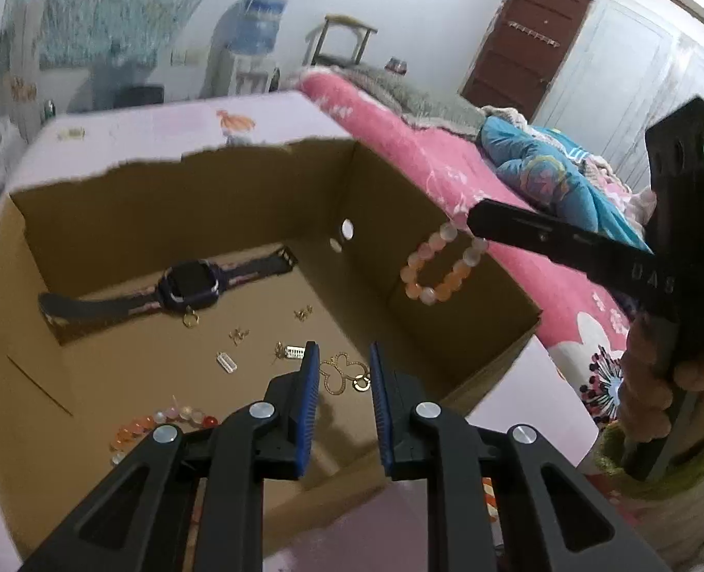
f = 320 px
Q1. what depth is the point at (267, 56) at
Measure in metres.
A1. 1.394

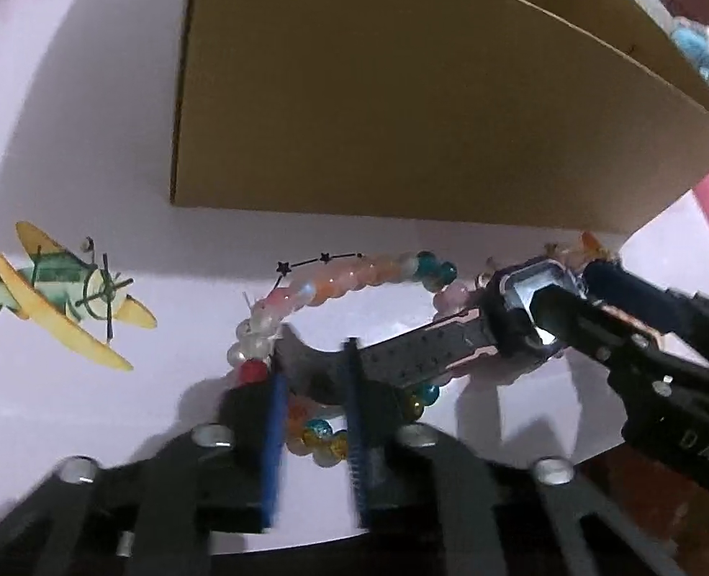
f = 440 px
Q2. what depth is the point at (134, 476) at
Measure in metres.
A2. 0.067

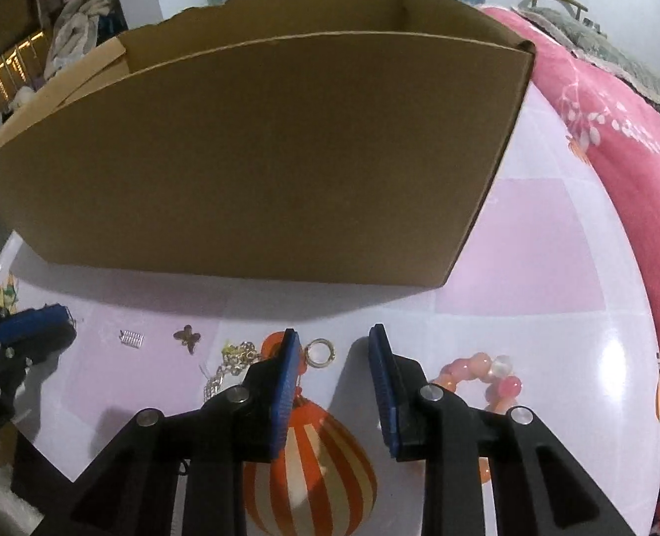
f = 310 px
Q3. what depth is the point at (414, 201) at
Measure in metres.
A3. 0.091

